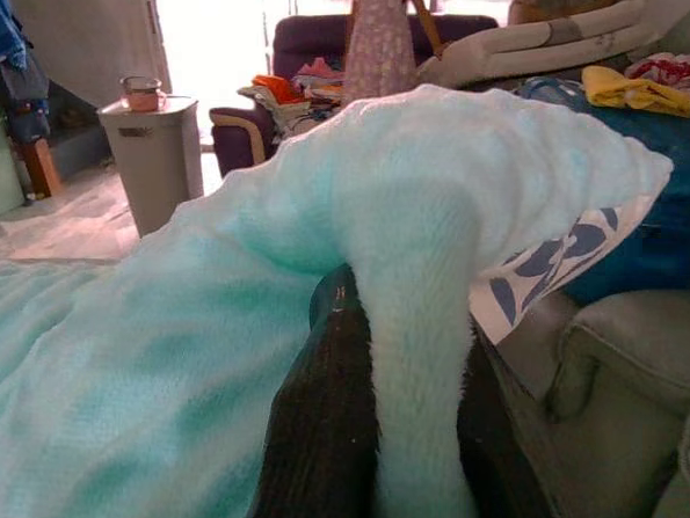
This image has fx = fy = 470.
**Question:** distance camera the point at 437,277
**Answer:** 2.6 in

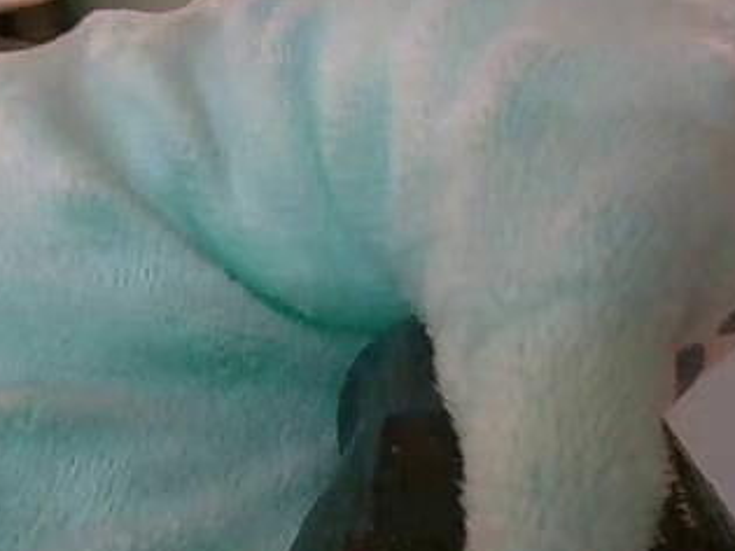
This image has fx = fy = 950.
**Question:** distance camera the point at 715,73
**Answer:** 3.2 in

